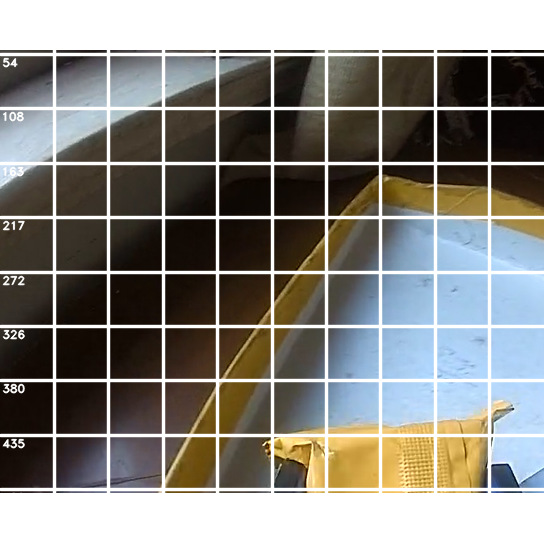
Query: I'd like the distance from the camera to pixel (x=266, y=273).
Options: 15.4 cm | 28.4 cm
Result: 28.4 cm
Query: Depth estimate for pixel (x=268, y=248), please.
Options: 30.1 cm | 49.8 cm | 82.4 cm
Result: 30.1 cm
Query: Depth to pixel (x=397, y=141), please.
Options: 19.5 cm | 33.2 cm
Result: 33.2 cm
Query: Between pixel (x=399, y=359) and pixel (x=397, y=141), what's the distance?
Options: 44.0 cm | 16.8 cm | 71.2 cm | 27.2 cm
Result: 16.8 cm
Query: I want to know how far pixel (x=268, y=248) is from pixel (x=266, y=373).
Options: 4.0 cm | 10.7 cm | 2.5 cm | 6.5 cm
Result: 10.7 cm
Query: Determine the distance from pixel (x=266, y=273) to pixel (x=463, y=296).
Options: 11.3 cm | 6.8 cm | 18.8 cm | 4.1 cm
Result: 11.3 cm
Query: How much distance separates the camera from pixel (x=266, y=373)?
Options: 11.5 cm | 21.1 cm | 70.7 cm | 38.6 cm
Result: 21.1 cm
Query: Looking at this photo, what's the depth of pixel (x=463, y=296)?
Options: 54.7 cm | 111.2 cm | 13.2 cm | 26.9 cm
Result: 26.9 cm
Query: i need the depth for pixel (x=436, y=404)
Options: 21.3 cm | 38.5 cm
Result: 21.3 cm
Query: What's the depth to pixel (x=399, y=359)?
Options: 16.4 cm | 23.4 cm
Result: 23.4 cm
